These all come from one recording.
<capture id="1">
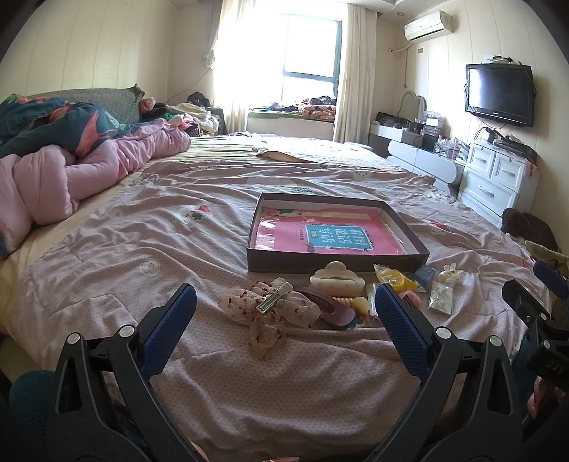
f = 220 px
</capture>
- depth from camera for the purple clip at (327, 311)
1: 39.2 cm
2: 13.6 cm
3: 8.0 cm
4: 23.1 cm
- 4: 23.1 cm
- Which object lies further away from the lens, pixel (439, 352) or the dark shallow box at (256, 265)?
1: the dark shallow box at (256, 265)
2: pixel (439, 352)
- 1: the dark shallow box at (256, 265)
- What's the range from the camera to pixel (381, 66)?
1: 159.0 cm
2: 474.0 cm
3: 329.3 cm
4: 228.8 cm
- 4: 228.8 cm
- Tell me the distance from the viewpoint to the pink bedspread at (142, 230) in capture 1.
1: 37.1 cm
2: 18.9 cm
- 1: 37.1 cm
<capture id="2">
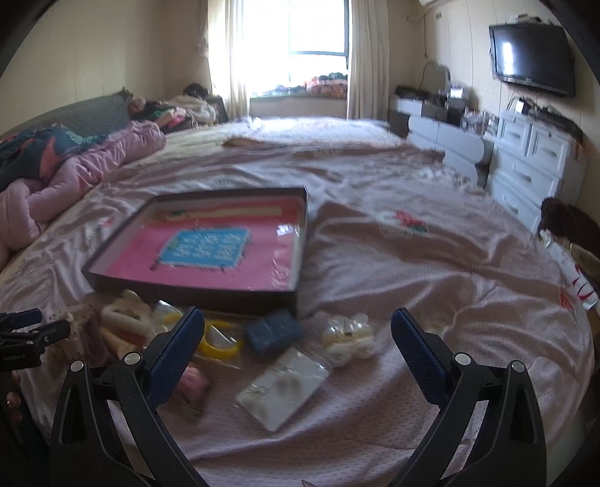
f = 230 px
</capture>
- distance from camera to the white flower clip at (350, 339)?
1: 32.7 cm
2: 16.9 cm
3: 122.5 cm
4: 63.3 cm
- 2: 16.9 cm
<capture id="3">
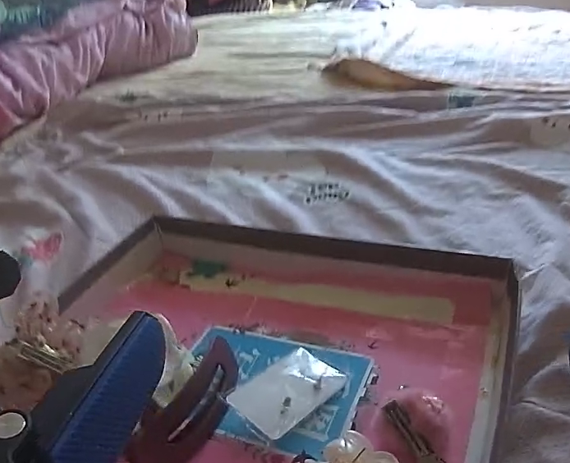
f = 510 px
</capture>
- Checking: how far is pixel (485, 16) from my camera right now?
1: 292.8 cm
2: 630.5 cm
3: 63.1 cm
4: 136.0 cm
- 4: 136.0 cm
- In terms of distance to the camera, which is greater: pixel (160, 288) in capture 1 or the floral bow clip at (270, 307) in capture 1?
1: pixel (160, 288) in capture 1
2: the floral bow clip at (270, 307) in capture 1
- 1: pixel (160, 288) in capture 1
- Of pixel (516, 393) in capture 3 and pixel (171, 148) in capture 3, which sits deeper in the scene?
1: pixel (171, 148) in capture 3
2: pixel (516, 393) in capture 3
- 1: pixel (171, 148) in capture 3
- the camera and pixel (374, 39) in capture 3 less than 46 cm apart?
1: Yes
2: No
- 2: No
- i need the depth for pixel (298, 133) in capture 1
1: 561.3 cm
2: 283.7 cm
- 2: 283.7 cm
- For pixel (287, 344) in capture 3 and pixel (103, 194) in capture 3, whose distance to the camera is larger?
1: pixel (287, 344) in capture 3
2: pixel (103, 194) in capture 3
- 2: pixel (103, 194) in capture 3
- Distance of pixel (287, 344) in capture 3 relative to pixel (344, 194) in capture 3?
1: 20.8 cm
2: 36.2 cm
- 1: 20.8 cm
